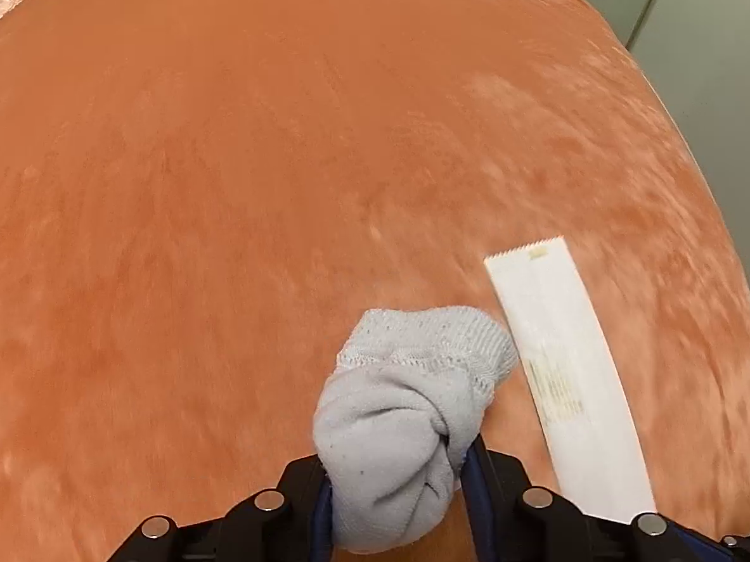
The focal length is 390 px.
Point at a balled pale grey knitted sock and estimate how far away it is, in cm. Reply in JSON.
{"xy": [406, 420], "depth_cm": 9.3}
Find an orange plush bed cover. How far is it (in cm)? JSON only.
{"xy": [210, 198], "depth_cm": 17.6}
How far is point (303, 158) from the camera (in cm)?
19.4
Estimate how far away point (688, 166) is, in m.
0.268
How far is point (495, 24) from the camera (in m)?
0.301
